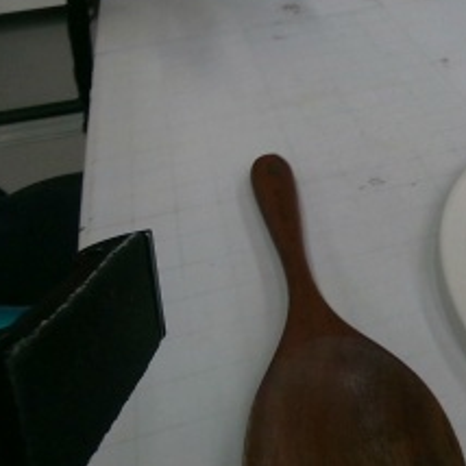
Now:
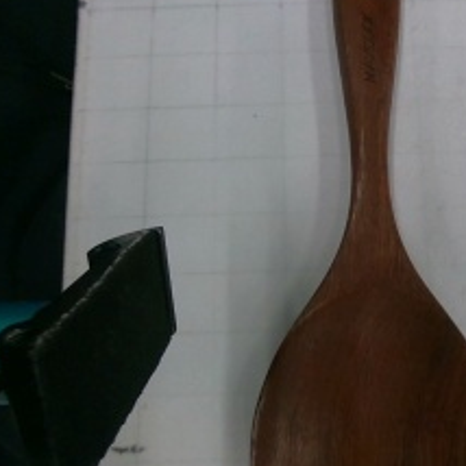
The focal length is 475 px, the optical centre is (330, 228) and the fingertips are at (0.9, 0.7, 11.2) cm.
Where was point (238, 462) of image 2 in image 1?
out of view
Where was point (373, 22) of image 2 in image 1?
[281, 192]
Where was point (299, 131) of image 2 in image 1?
[244, 267]
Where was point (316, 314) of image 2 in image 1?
[277, 366]
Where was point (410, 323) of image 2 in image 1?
[357, 358]
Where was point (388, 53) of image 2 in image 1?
[294, 205]
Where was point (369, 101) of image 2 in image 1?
[287, 230]
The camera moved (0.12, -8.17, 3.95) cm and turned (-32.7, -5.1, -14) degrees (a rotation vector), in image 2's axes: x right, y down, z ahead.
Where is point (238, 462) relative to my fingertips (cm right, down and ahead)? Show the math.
Match in image 1: out of view, so can't triangulate
Depth ≈ 14.7 cm
Right of the camera = (x - centre x) × depth / focal length = (238 - 330) × 14.7 / 475 = -2.8 cm
Down from the camera = (y - centre y) × depth / focal length = (462 - 228) × 14.7 / 475 = 7.2 cm
From the fingertips = (right, down, depth) - fingertips = (-2.8, 7.2, 14.7) - (0.9, 0.7, 11.2) = (-3.7, 6.5, 3.5) cm
Between the fingers? no
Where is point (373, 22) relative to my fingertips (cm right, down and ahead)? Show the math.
Match in image 1: (281, 192)
Lens distortion: small
Corrected for the turn = (281, 192) rotated by (32.7, 5.1, 14) degrees = (370, -135)
Shift in y = -135 - 22 = -157 px
Pixels from centre = -135 - 228 = -363 px
Depth = (focal length × move down - pixels from centre × move ahead) / shift = (475 × (-8.17) - (-363) × 3.95) / (-157) = (-3880.75 - (-1433.85)) / (-157) = -2446.9 / (-157) = 15.6 cm
Right of the camera = (x - centre x) × depth / focal length = (373 - 330) × 15.6 / 475 = 1.4 cm
Down from the camera = (y - centre y) × depth / focal length = (22 - 228) × 15.6 / 475 = -6.8 cm
From the fingertips = (right, down, depth) - fingertips = (1.4, -6.8, 15.6) - (0.9, 0.7, 11.2) = (0.5, -7.5, 4.4) cm
Between the fingers? no
